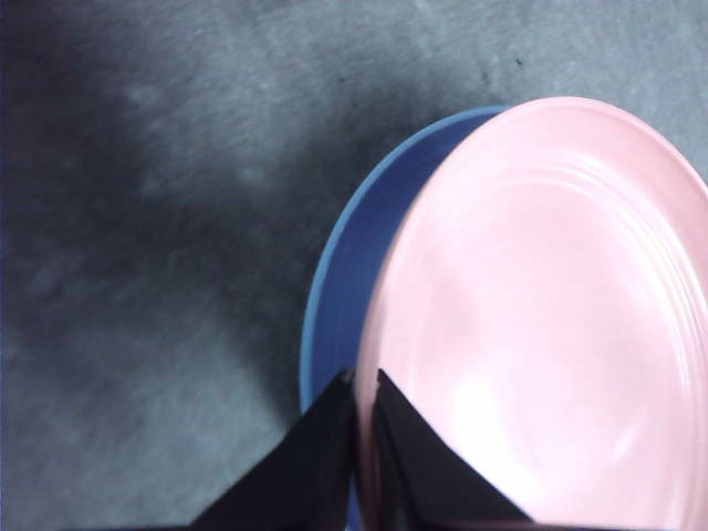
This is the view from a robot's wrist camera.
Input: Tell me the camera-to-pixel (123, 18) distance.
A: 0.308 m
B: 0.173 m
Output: B
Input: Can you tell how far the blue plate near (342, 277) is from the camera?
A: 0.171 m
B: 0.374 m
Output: A
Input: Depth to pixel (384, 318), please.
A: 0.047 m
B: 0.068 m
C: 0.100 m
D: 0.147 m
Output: C
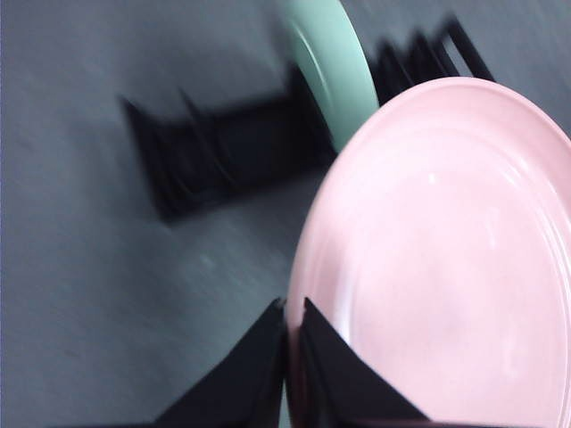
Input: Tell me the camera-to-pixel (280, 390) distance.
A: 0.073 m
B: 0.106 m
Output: B
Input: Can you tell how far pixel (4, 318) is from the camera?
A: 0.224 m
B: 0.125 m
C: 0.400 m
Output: C
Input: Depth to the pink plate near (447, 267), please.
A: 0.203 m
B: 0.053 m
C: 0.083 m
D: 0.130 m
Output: A
